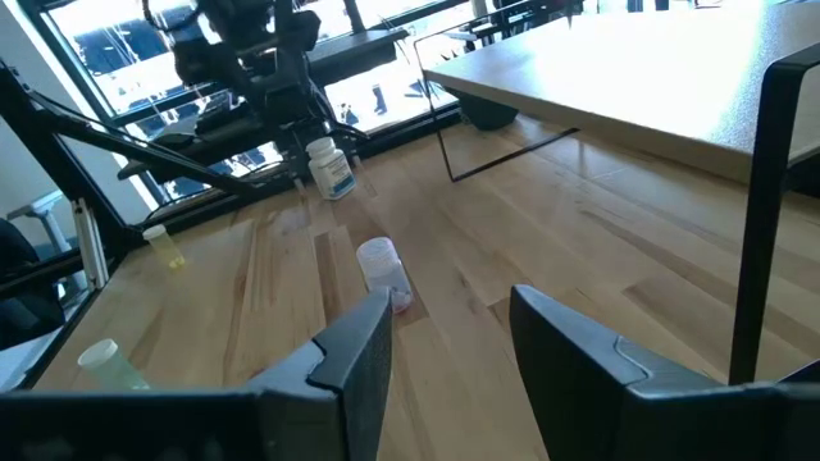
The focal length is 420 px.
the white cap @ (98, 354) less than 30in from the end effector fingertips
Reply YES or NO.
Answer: YES
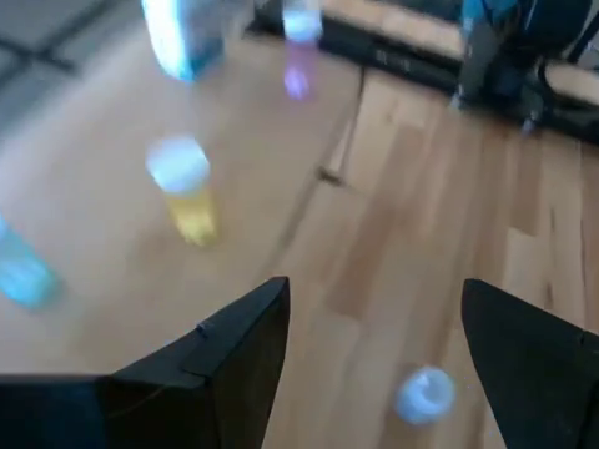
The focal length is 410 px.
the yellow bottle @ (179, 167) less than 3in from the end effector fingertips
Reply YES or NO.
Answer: NO
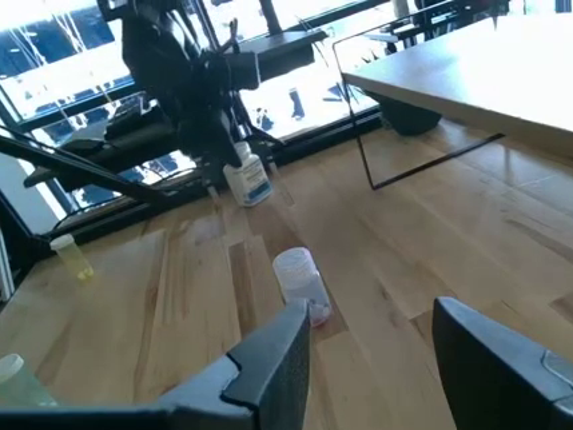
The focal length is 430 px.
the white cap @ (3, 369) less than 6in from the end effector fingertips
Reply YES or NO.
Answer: NO
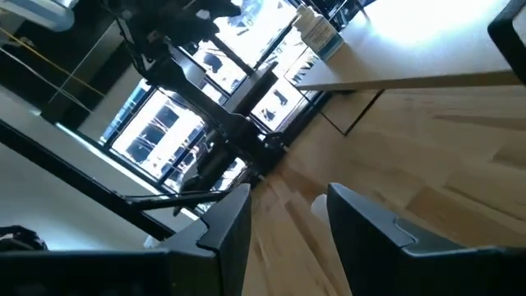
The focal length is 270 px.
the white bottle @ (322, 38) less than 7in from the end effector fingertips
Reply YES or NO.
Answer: NO
